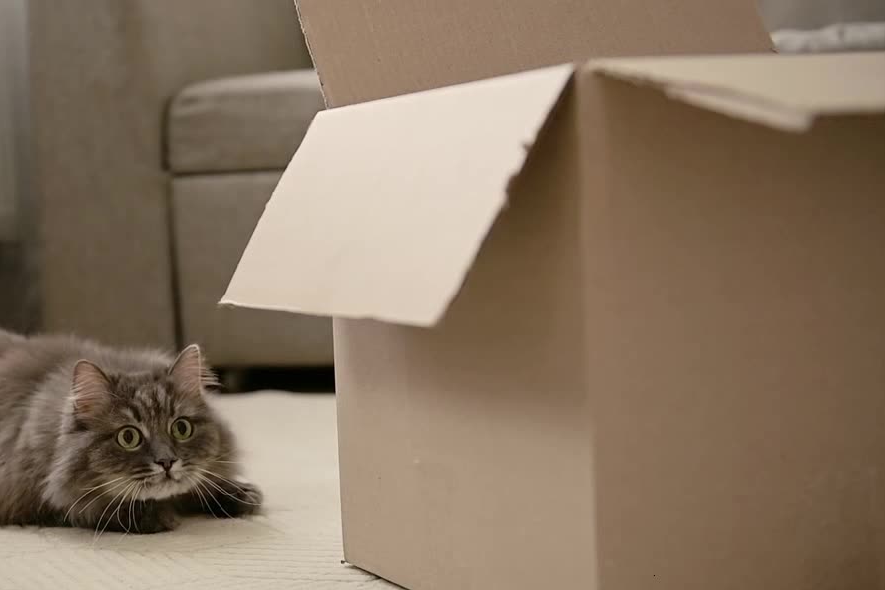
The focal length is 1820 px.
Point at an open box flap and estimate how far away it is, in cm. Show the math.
Location: (393, 201)
Edge pixels: (239, 305), (572, 68)
Size in the image = √((572 − 239)² + (305 − 68)²) = 409 px
True size ≈ 25.8 cm
Depth = focal length × true size / size in the image = 1820 × 25.8 / 409 = 114.8 cm
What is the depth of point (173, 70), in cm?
217.7
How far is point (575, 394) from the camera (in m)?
1.10
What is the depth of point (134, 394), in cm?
150.5
